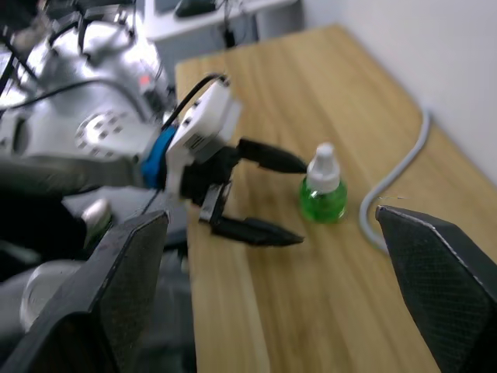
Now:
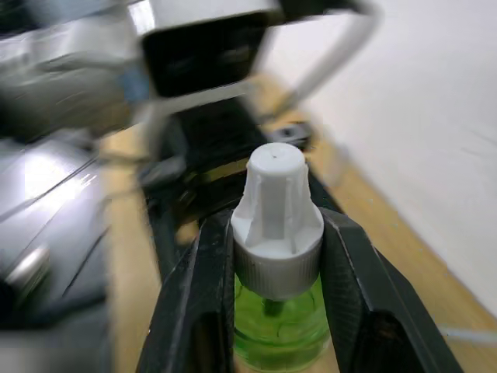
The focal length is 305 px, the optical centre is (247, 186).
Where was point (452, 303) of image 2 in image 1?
out of view
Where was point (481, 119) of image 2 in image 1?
out of view
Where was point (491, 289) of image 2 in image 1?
out of view
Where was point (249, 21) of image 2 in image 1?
moved
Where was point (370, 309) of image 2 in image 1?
on the gripper
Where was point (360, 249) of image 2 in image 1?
on the gripper
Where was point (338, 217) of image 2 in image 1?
on the gripper
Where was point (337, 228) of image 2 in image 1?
on the gripper
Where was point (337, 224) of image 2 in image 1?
on the gripper
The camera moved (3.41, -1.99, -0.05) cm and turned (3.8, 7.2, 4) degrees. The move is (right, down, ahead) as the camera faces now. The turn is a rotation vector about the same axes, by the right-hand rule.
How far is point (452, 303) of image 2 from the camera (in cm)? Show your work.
In image 1: out of view, so can't triangulate
Depth: about 26.3 cm
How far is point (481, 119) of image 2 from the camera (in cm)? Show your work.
In image 1: out of view, so can't triangulate
Depth: about 22.0 cm
